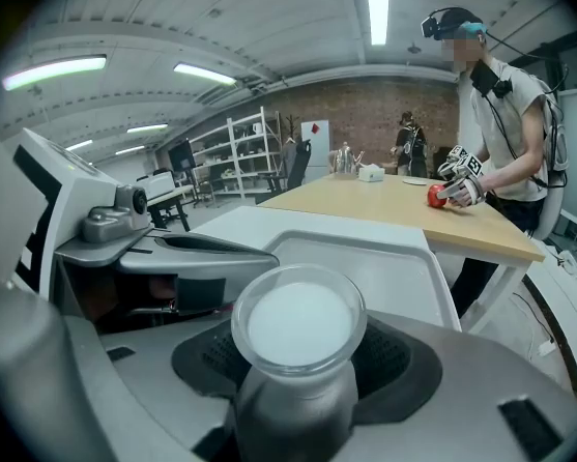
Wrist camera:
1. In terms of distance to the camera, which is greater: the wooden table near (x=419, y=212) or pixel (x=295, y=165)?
pixel (x=295, y=165)
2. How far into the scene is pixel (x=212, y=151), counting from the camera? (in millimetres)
4092
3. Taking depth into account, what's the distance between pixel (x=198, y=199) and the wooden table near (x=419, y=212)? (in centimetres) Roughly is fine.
495
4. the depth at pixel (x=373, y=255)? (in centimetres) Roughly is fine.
23
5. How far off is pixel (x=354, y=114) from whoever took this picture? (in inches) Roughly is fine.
101
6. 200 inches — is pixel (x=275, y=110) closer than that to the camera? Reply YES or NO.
YES
